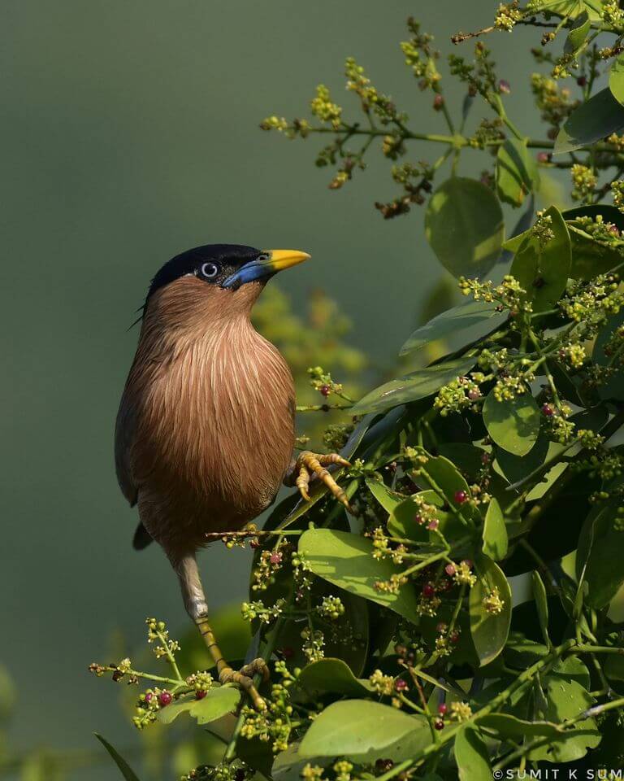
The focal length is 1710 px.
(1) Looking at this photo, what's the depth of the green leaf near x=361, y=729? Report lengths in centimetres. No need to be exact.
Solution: 52 cm.
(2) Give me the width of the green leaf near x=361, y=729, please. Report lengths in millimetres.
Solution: Somewhere near 18 mm.
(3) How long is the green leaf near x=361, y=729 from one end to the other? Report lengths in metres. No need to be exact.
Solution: Roughly 0.04 m.
